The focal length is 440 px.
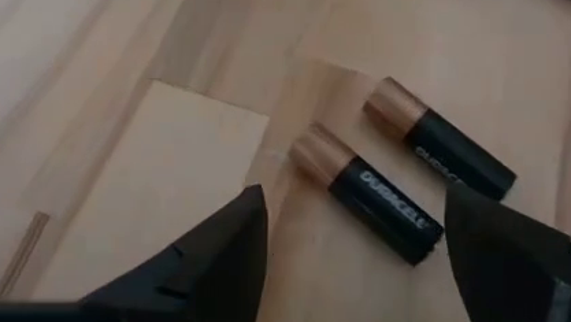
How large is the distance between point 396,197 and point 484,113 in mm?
49

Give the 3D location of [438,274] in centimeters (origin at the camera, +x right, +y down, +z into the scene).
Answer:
(4.4, 3.2, 12.6)

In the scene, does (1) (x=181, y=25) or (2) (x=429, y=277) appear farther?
(1) (x=181, y=25)

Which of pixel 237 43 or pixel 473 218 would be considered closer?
pixel 473 218

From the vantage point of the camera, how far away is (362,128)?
0.465 ft

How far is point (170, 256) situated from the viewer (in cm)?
7.3

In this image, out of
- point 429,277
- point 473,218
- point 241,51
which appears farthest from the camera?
point 241,51

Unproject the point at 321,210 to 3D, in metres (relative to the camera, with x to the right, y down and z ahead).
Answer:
(0.011, 0.014, 0.133)

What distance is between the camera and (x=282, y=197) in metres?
0.134

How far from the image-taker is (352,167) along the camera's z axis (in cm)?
12.6

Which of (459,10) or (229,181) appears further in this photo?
(459,10)

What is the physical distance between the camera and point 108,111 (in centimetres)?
14.4

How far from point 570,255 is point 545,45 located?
4.42 inches

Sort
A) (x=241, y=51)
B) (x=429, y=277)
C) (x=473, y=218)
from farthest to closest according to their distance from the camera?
(x=241, y=51)
(x=429, y=277)
(x=473, y=218)

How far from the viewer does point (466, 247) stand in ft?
0.299

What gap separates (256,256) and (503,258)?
0.153ft

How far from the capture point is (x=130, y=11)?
0.516 feet

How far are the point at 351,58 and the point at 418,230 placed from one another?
0.064m

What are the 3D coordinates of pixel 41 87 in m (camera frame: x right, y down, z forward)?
(-0.080, -0.024, 0.147)

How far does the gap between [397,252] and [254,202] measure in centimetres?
5.0

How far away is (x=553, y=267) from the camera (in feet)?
0.210

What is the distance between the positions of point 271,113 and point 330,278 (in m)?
0.054

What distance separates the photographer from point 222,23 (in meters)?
0.155
